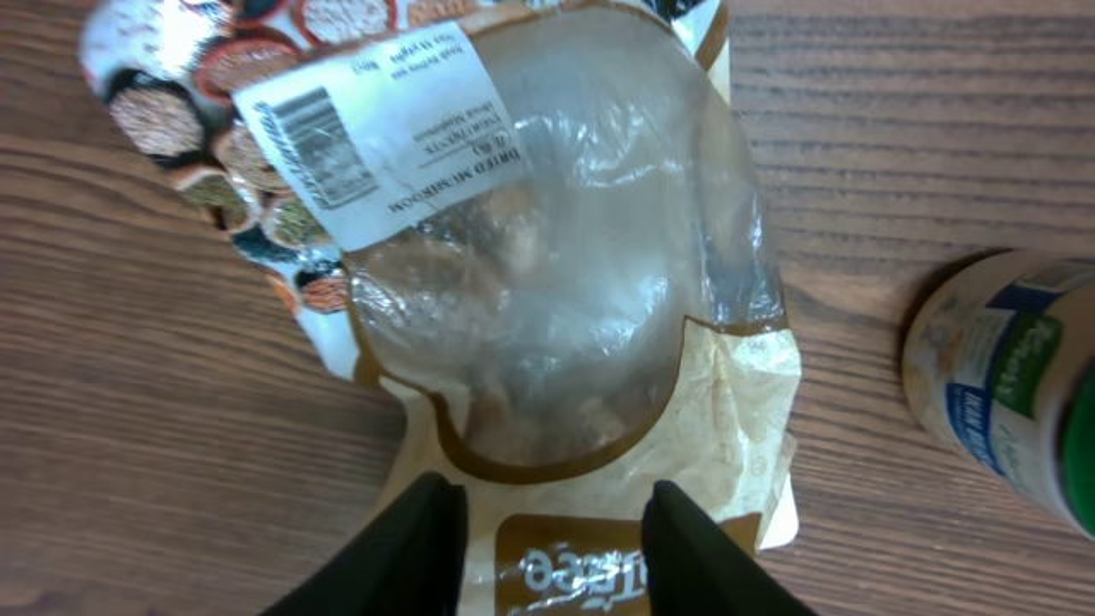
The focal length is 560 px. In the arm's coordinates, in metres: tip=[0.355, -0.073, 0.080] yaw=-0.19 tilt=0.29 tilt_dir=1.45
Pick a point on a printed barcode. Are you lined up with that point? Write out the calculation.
Printed barcode: pixel (344, 182)
Where the gripper would land: (550, 403)
Error right in the picture ≈ -0.046 m
Error up in the picture ≈ 0.056 m
Picture right, in the arm's axes = (cos(yaw), sin(yaw)) = (cos(-0.19), sin(-0.19)) = (0.982, -0.189)
Picture up, in the arm's axes = (-sin(yaw), cos(yaw)) = (0.189, 0.982)
Move = error right × picture right + error up × picture up = -0.046 × (0.982, -0.189) + 0.056 × (0.189, 0.982) = (-0.035, 0.064) m
Goal = tip + move = (0.355, -0.073) + (-0.035, 0.064) = (0.320, -0.009) m
Length of the move = √((-0.035)² + 0.064²) = 0.073 m
Lined up (within 0.02 m)? 0.073 ≥ 0.02, so no
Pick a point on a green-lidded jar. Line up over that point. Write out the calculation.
Green-lidded jar: pixel (998, 370)
Where the gripper would land: (550, 403)
Error right in the picture ≈ 0.109 m
Error up in the picture ≈ 0.014 m
Picture right, in the arm's axes = (cos(yaw), sin(yaw)) = (cos(-0.19), sin(-0.19)) = (0.982, -0.189)
Picture up, in the arm's axes = (-sin(yaw), cos(yaw)) = (0.189, 0.982)
Move = error right × picture right + error up × picture up = 0.109 × (0.982, -0.189) + 0.014 × (0.189, 0.982) = (0.110, -0.007) m
Goal = tip + move = (0.355, -0.073) + (0.110, -0.007) = (0.465, -0.080) m
Length of the move = √(0.110² + (-0.007)²) = 0.110 m
Already lined up (within 0.02 m)? 0.110 ≥ 0.02, so no
